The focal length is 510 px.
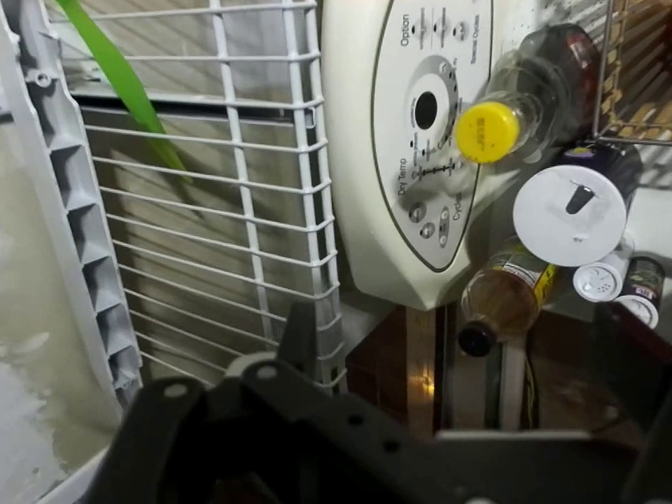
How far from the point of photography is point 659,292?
455 millimetres

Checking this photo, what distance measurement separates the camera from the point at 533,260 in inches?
18.95

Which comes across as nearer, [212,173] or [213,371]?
[212,173]

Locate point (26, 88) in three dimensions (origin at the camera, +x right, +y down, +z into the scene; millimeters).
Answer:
(-221, -117, 380)

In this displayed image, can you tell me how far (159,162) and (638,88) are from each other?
0.38 m

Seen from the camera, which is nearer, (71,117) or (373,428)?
(373,428)

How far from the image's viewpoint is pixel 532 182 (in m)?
0.40

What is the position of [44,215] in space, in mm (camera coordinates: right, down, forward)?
(-277, -34, 503)

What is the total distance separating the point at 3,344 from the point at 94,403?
12.7 centimetres

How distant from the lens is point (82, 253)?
1.474 feet

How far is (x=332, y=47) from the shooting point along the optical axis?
0.43 metres

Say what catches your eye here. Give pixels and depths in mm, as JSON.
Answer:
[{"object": "grey strip", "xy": [76, 176], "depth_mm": 424}, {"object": "knife", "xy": [121, 80], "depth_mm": 332}]

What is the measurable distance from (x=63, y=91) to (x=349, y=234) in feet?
0.89

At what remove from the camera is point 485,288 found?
46.3 centimetres

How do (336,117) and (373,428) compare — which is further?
(336,117)

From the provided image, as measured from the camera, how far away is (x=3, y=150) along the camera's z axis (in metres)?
0.47

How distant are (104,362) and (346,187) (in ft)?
0.93

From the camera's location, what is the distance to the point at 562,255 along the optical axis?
408 millimetres
